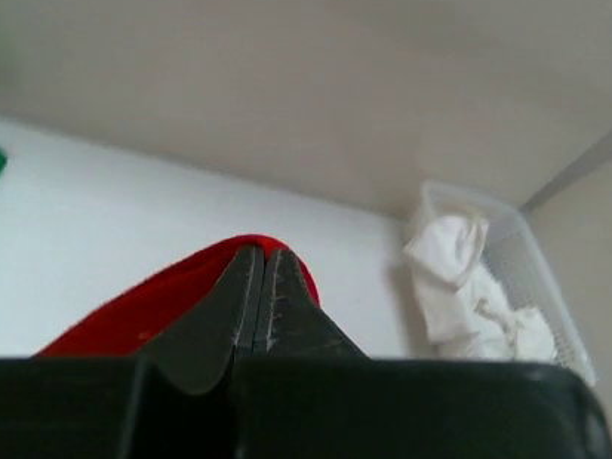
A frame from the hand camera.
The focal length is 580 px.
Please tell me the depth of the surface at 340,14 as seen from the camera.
~680 mm.

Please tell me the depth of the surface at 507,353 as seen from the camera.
~902 mm.

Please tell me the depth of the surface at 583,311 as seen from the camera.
~971 mm.

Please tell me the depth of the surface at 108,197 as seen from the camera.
~721 mm.

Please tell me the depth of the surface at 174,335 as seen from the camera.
~89 mm.

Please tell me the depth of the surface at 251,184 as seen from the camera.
~878 mm.

